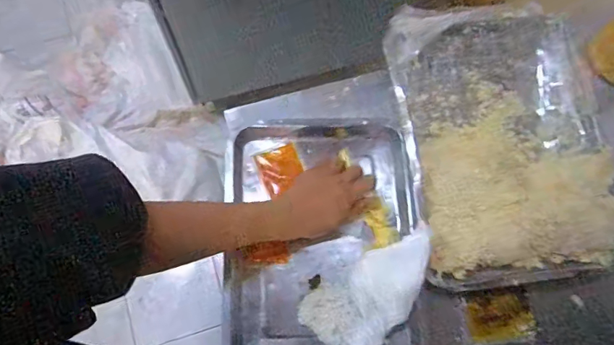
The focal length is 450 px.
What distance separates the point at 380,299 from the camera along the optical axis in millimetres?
563

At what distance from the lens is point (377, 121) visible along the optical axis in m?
0.66

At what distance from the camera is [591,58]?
749 mm

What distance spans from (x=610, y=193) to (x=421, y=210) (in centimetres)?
25.1

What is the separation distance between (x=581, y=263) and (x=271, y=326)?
1.365 feet

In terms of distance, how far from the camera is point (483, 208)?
1.988 ft

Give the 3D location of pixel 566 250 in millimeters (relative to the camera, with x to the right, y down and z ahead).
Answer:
(338, 103, 603)

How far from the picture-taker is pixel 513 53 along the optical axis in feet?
2.27

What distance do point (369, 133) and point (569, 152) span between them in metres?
0.28

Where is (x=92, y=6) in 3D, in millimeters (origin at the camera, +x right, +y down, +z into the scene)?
(-802, -620, 1687)

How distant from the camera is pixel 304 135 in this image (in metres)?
0.67

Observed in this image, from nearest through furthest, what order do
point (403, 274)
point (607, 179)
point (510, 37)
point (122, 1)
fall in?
point (403, 274) → point (607, 179) → point (510, 37) → point (122, 1)

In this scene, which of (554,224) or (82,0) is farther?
(82,0)

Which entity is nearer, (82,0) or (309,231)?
(309,231)

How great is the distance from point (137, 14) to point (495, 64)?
52.66 inches

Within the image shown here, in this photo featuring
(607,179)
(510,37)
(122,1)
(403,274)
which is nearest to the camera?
(403,274)

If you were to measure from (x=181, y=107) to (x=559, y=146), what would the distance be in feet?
3.90

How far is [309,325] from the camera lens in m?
0.57

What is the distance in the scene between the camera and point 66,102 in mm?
1521

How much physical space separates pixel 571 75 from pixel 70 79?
1.50 m

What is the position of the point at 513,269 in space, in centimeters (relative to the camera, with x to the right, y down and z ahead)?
(26.6, 12.7, 59.5)

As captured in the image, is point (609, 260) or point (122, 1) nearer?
point (609, 260)

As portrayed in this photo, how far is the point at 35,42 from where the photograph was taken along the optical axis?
1.68m
